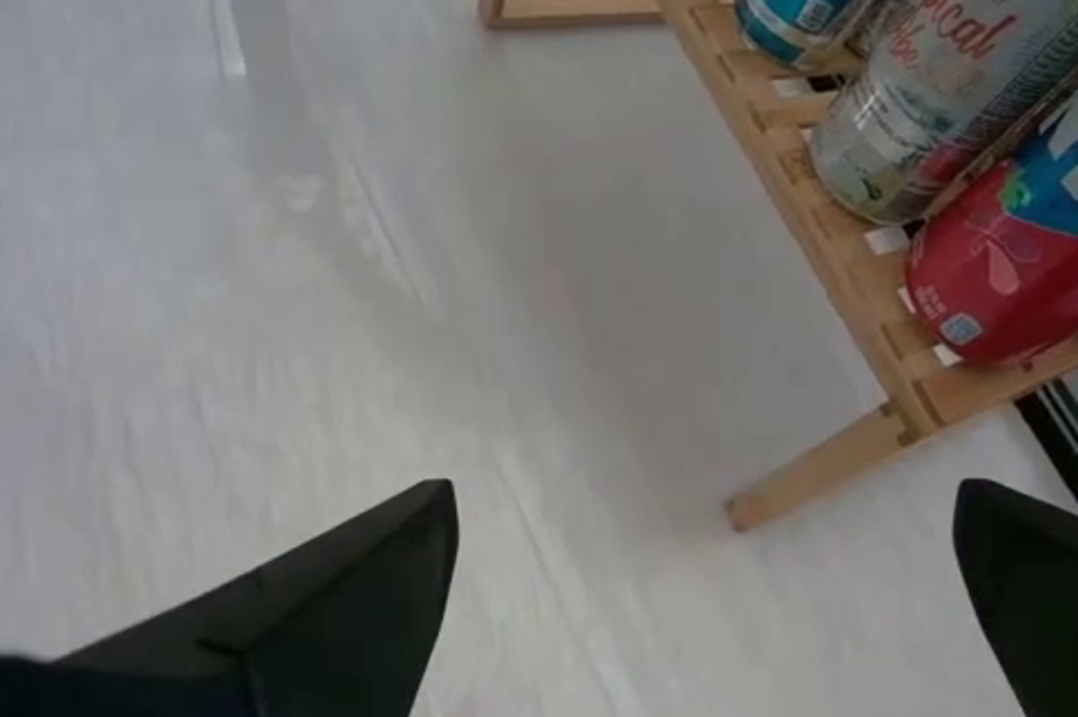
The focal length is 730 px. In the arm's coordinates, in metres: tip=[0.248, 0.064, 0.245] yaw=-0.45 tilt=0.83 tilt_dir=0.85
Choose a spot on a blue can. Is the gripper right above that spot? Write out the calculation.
Blue can: at (778, 38)
Going straight down, the gripper lands at: (510, 664)
Offset right in the image: about 0.073 m
Offset up in the image: about 0.234 m
Image right, in the arm's axes = (cos(yaw), sin(yaw)) = (cos(-0.45), sin(-0.45)) = (0.900, -0.435)
Image up, in the arm's axes = (-sin(yaw), cos(yaw)) = (0.435, 0.900)
Move = offset right * image right + offset up * image up = 0.073 * (0.900, -0.435) + 0.234 * (0.435, 0.900) = (0.167, 0.179) m
Target = tip + move = (0.248, 0.064) + (0.167, 0.179) = (0.415, 0.243) m
Length of the move = sqrt(0.167^2 + 0.179^2) = 0.245 m
Lined up (within 0.02 m)? 0.245 >= 0.02, so no
